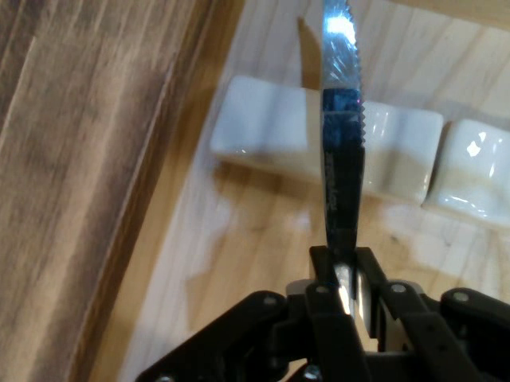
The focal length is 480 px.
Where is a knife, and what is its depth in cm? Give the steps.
Position in the image: (343, 109)
Opposite edges: (322, 156), (363, 156)
Apparent size = 363 - 322 = 41 px
Physical size ≈ 1.3 cm
Depth = focal length * physical size / apparent size = 480 * 1.3 / 41 = 15.2 cm
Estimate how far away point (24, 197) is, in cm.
15.3
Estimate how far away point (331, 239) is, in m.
0.170
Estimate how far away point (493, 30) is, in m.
0.234
